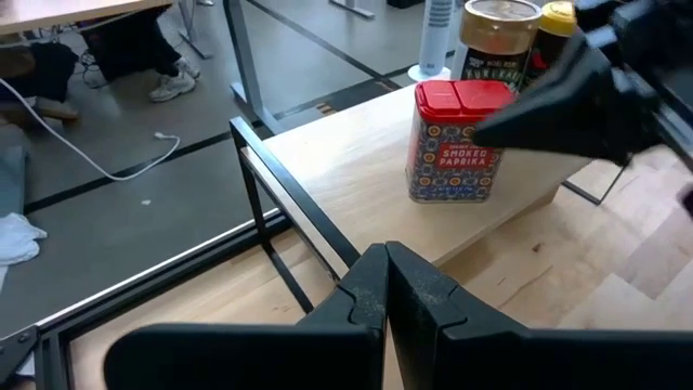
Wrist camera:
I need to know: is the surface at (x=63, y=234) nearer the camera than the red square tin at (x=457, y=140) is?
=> No.
